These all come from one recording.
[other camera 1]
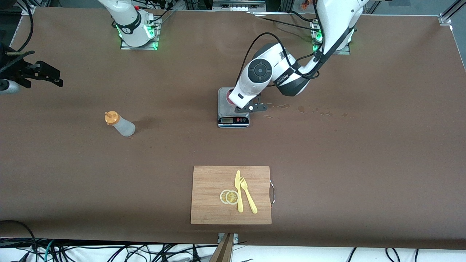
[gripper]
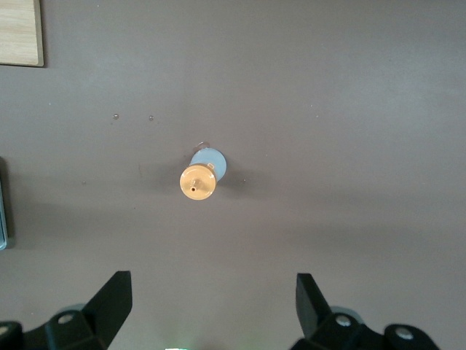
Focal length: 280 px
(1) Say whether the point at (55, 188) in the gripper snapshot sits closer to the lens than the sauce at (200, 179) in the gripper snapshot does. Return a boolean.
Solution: False
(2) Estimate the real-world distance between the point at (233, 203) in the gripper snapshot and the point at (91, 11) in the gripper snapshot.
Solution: About 45.1 centimetres.
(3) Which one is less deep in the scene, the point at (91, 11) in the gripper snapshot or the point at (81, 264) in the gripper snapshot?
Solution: The point at (91, 11) in the gripper snapshot.
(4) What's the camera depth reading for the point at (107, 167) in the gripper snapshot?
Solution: About 57.3 centimetres.
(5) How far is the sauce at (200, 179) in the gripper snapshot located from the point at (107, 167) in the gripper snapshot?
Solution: About 26.5 centimetres.
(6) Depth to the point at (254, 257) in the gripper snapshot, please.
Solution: About 60.9 centimetres.
